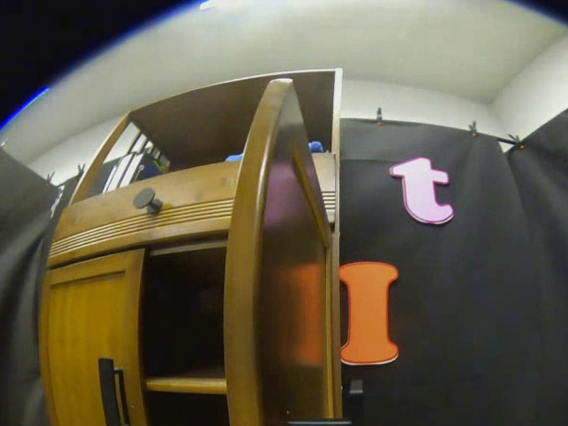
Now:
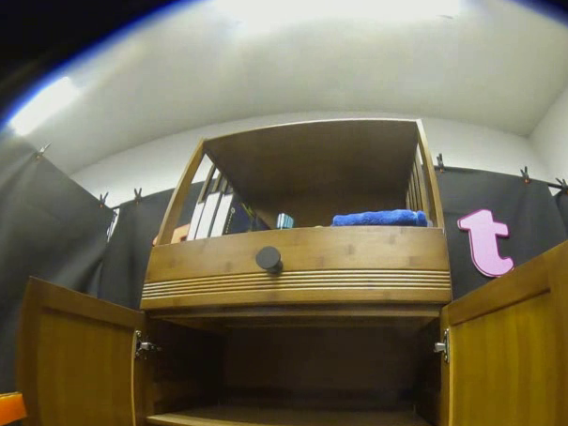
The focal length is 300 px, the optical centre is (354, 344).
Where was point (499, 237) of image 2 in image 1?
[438, 185]
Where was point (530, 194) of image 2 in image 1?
[477, 147]
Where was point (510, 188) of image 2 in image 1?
[454, 140]
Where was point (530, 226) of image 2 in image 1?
[475, 176]
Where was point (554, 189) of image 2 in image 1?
[506, 144]
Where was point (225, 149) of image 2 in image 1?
[149, 114]
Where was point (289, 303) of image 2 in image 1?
[161, 241]
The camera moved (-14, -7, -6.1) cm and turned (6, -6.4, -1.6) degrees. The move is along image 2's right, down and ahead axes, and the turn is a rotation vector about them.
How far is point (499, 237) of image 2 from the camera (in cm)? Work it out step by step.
In image 1: (438, 185)
Lens distortion: too large to triangulate
Estimated depth ≈ 96.8 cm
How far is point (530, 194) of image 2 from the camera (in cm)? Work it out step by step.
In image 1: (477, 147)
Lens distortion: too large to triangulate
Estimated depth ≈ 99.8 cm
